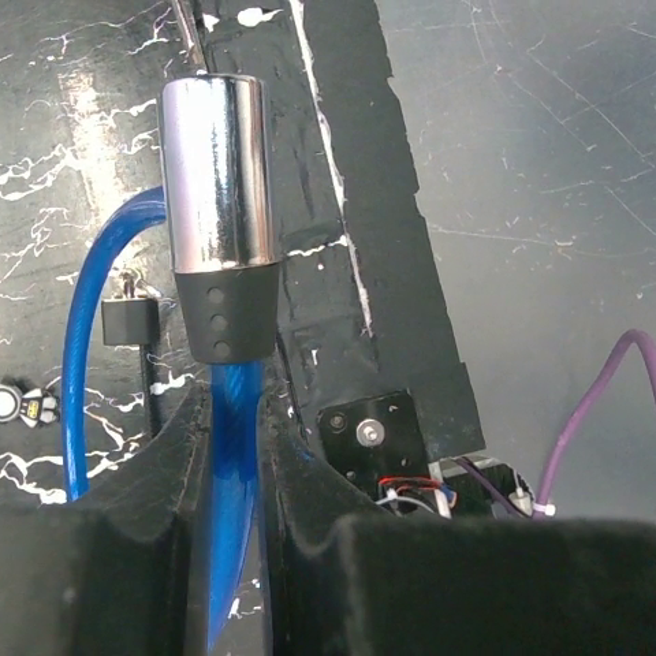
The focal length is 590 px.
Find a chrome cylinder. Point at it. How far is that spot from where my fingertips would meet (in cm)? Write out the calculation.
Where the fingertips would meet: at (233, 404), depth ≈ 14.9 cm
Chrome cylinder: at (212, 122), depth ≈ 11.8 cm
Forward = object depth - fingertip depth = 11.8 - 14.9 = -3.1 cm
Right of the fingertips ≈ -0.4 cm
Down from the fingertips ≈ -6.0 cm
Total distance = √(forward² + right² + down²) = √((-3.1)² + (-0.4)² + (-6.0)²) = 6.8 cm
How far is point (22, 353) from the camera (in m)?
0.425
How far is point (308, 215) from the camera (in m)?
0.414
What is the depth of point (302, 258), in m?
0.417
